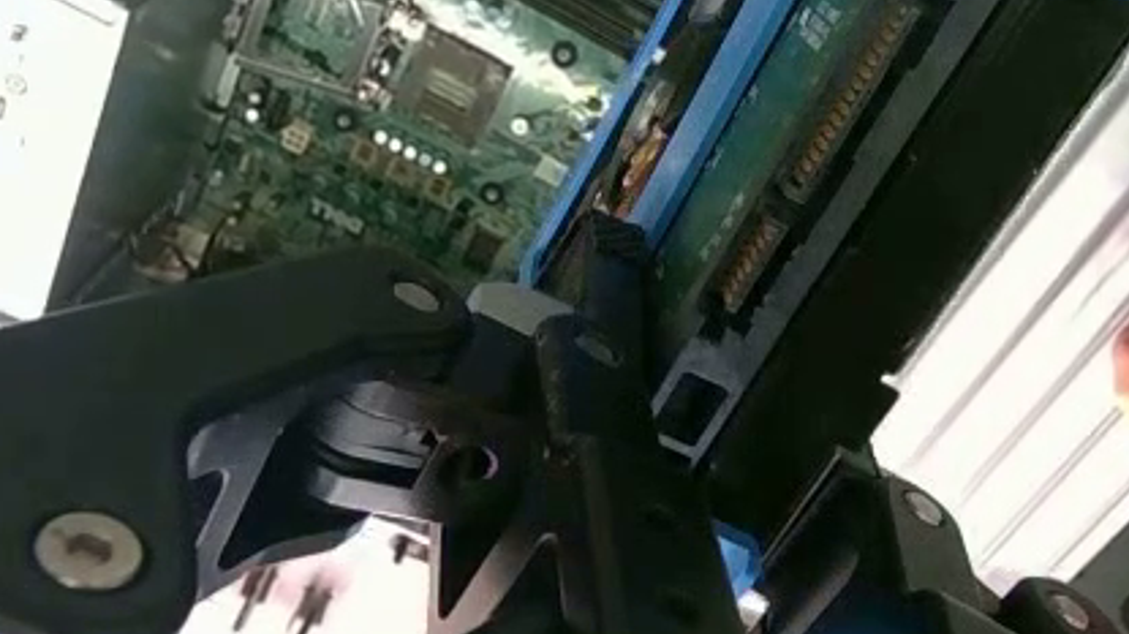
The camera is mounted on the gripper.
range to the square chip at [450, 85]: 48.0 centimeters
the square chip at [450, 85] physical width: 4.2 centimeters
